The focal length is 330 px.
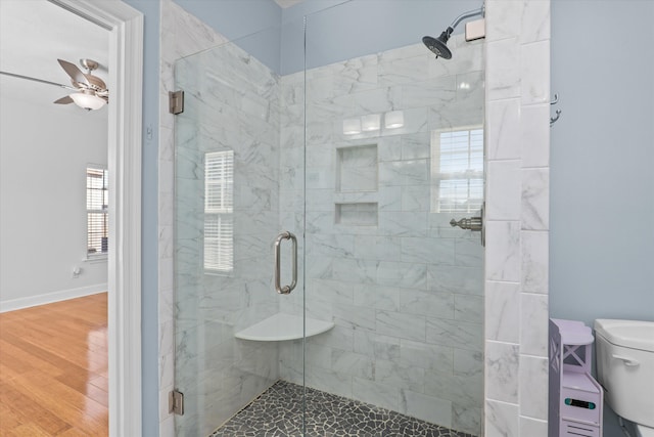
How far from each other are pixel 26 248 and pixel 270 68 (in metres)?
4.63

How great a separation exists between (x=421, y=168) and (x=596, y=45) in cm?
100

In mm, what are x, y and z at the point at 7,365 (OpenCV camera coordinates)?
(-2505, 1154, 2609)

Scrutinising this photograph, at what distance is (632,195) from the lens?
4.77 feet

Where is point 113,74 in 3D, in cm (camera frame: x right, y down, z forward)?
(-91, -62, 142)

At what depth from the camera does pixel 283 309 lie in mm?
1575

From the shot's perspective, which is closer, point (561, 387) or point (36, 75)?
point (561, 387)

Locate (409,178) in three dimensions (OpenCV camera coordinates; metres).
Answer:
(0.36, -0.17, 1.44)

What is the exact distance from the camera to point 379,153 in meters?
1.53

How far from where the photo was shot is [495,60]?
0.98m

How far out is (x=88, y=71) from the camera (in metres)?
2.95

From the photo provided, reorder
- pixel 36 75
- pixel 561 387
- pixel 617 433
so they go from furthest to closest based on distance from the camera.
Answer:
pixel 36 75 > pixel 617 433 > pixel 561 387

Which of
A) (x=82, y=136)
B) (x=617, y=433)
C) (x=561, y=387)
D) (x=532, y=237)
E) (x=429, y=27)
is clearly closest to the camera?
(x=532, y=237)

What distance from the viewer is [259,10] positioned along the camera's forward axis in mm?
2285

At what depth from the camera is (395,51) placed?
5.23 ft

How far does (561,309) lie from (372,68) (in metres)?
1.46

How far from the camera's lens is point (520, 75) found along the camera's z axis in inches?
37.5

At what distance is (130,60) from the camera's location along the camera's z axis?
1.43m

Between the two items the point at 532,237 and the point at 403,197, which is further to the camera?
the point at 403,197

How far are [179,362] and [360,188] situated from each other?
4.02 ft

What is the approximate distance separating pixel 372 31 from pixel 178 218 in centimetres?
155

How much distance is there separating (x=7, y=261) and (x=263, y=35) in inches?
181

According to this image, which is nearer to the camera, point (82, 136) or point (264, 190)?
point (264, 190)
